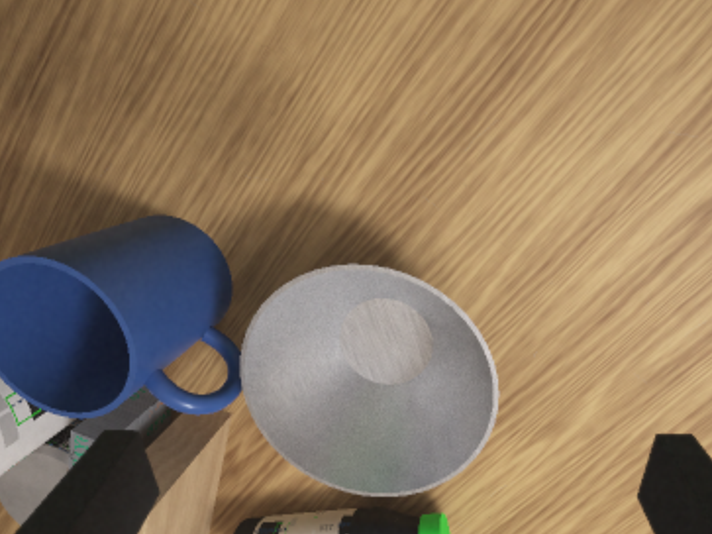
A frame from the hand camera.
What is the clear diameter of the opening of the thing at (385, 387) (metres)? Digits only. 0.123
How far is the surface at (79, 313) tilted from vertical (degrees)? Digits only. 1
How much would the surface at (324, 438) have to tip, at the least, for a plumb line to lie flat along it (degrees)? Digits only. 31
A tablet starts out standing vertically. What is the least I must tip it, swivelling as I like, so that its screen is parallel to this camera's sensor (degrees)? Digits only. 67
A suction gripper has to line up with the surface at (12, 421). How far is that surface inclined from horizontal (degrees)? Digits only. 90
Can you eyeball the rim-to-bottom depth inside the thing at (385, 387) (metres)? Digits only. 0.053
